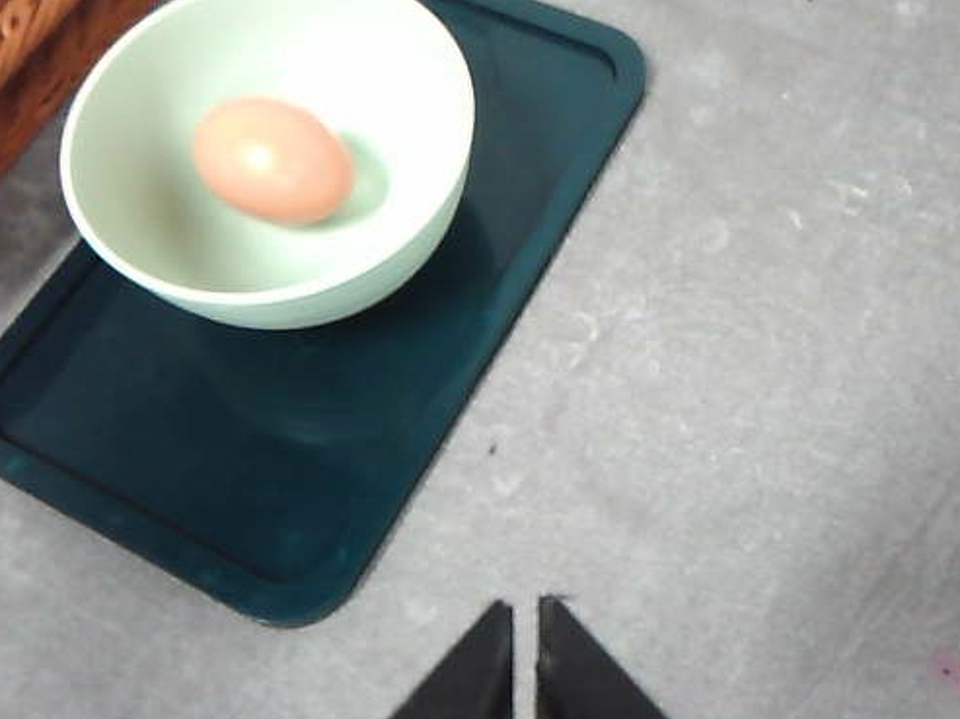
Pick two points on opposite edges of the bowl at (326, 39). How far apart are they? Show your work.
True size ≈ 13.5 cm
Edge pixels: (72, 104), (462, 182)
Size in the image = √((462 - 72)² + (182 - 104)²) = 398 px
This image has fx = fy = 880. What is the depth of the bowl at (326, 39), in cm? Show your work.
Distance from the camera = focal length · true size / size in the image = 880 · 13.5 / 398 = 29.8 cm
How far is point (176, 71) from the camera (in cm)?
31.7
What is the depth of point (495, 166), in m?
0.347
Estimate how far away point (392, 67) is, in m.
0.318
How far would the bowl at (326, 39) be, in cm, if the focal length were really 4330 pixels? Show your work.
Distance from the camera = focal length · true size / size in the image = 4330 · 13.5 / 398 = 146.9 cm
